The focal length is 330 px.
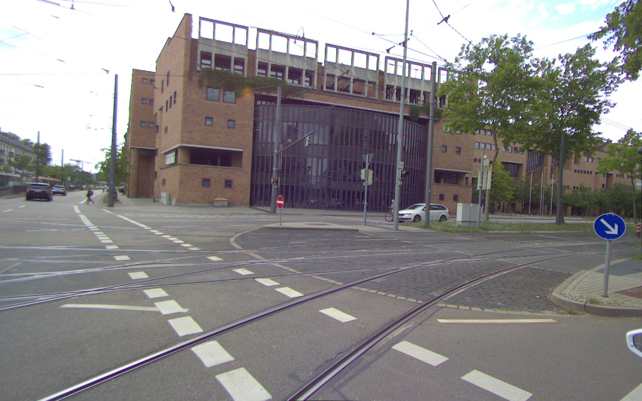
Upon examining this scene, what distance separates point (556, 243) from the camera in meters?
14.4

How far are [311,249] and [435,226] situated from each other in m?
11.4

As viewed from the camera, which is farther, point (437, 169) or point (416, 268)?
point (437, 169)

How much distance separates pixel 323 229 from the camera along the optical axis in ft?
49.6

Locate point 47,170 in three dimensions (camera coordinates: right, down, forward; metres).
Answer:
(-54.51, -6.13, 65.14)

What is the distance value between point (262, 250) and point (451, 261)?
513 cm

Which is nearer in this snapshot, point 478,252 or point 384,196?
point 478,252

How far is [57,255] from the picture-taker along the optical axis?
7364 mm

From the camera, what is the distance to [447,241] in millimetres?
13013

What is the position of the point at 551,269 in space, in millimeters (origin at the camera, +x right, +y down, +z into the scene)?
(5683, 1589, 8186)

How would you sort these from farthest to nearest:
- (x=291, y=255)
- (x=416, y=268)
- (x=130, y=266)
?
(x=291, y=255) → (x=416, y=268) → (x=130, y=266)

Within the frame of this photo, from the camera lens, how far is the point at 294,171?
148 feet

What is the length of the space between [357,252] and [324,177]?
29142 millimetres

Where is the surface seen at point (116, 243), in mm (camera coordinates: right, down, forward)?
(-5804, 1100, 9250)

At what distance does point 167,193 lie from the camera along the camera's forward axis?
3959cm

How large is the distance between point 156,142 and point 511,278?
5154cm

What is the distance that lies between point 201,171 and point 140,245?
29.3m

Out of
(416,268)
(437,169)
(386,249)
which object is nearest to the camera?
(416,268)

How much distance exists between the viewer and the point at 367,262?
8004 mm

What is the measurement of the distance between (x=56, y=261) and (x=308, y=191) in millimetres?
31896

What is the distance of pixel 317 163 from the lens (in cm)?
3828

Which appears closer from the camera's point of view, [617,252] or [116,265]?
[116,265]

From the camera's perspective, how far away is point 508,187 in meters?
60.7
